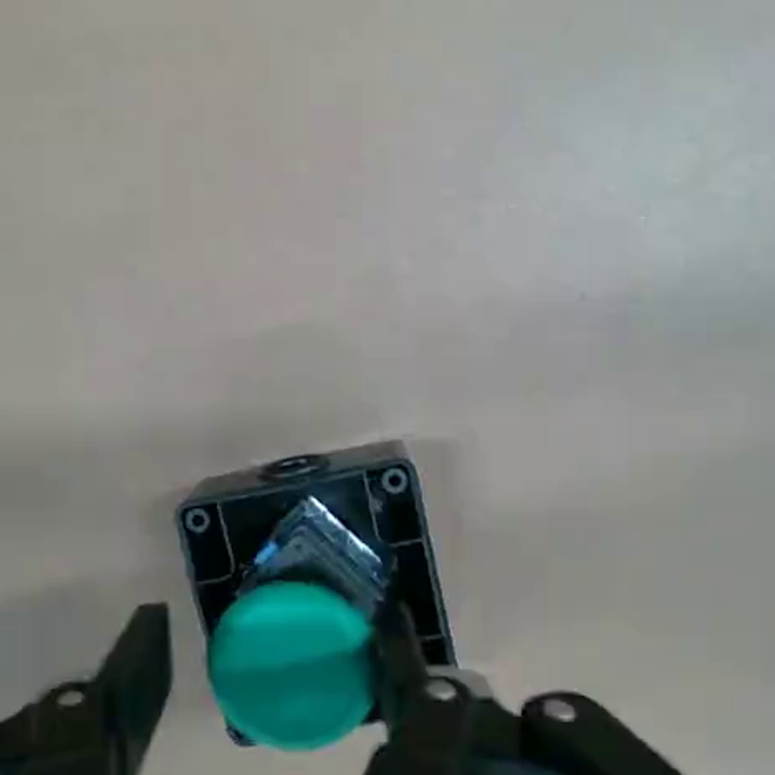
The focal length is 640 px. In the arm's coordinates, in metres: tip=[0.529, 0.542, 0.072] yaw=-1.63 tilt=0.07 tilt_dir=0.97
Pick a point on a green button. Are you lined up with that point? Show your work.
Green button: pixel (292, 664)
Where the gripper would land: (276, 624)
Offset right in the picture ≈ 0.005 m
Offset up in the picture ≈ -0.003 m
Picture right, in the arm's axes = (cos(yaw), sin(yaw)) = (cos(-1.63), sin(-1.63)) = (-0.059, -0.998)
Picture up, in the arm's axes = (-sin(yaw), cos(yaw)) = (0.998, -0.059)
Move = offset right × picture right + offset up × picture up = 0.005 × (-0.059, -0.998) + (-0.003) × (0.998, -0.059) = (-0.003, -0.005) m
Goal = tip + move = (0.529, 0.542) + (-0.003, -0.005) = (0.526, 0.537) m
Distance to move = √((-0.003)² + (-0.005)²) = 0.006 m
Lined up (within 0.02 m)? 0.006 < 0.02, so yes
